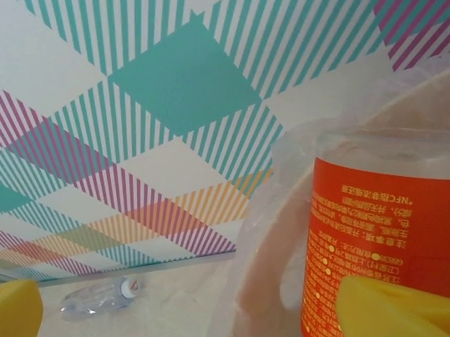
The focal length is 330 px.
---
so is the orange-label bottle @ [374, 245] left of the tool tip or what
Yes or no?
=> No.
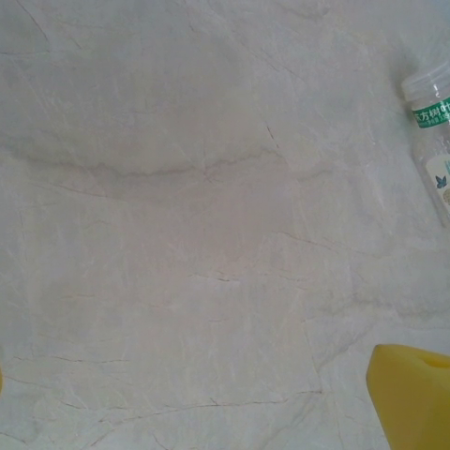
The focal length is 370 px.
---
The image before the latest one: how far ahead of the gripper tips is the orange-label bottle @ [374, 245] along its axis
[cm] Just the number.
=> 2.0
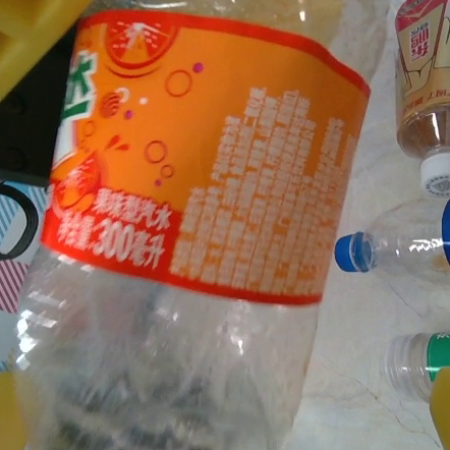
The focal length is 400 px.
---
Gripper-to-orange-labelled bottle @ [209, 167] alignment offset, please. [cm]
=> 0.4 left; 5.5 up
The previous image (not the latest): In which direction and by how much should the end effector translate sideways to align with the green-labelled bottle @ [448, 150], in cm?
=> 24.6 right
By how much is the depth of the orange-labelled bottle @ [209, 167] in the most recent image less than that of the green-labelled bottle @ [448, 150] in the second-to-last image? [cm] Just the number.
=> 27.3
